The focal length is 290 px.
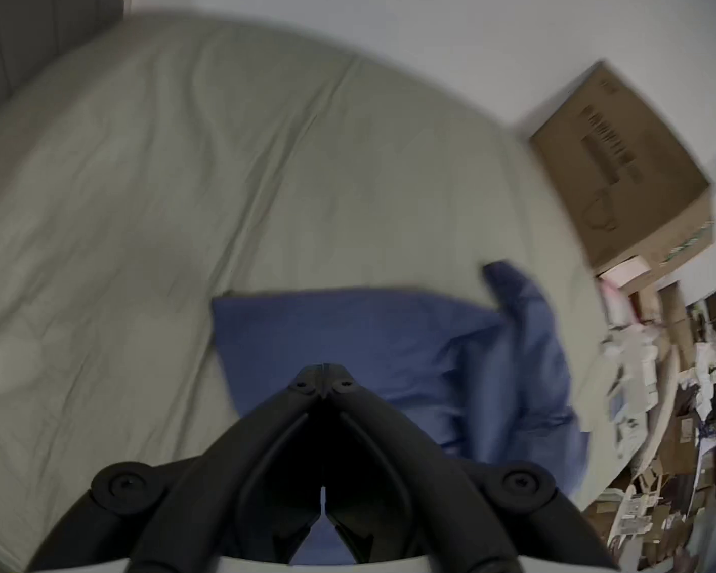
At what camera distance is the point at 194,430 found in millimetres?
184

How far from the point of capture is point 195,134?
10.24 inches

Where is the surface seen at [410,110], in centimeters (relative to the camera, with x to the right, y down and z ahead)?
(11.0, -33.3, 48.0)

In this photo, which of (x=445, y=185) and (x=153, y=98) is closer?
(x=153, y=98)

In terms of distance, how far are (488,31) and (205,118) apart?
0.858 metres

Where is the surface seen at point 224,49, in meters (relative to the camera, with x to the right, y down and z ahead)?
(-0.213, -0.392, 0.330)

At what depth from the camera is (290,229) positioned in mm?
278

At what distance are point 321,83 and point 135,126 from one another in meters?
0.306

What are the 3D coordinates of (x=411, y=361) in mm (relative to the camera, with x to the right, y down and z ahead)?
(56, 78, 292)

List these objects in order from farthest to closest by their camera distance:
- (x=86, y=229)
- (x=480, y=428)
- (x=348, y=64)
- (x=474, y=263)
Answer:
(x=348, y=64)
(x=474, y=263)
(x=480, y=428)
(x=86, y=229)

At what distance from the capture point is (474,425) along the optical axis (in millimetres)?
295

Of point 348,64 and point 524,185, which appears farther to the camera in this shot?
point 524,185

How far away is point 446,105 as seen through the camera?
577 millimetres

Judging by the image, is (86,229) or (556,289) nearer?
(86,229)

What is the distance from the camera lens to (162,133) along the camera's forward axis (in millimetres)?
240

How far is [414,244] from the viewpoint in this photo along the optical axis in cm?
34.8

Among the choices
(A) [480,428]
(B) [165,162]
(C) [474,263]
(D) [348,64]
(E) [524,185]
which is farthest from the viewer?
(E) [524,185]

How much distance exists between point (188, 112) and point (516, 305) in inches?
20.02

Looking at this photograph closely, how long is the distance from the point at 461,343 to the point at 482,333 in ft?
0.121

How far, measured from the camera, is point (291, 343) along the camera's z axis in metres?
0.241

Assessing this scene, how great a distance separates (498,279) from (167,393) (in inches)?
16.39

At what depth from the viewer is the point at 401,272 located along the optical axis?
32.4 cm

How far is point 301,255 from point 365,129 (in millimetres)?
246
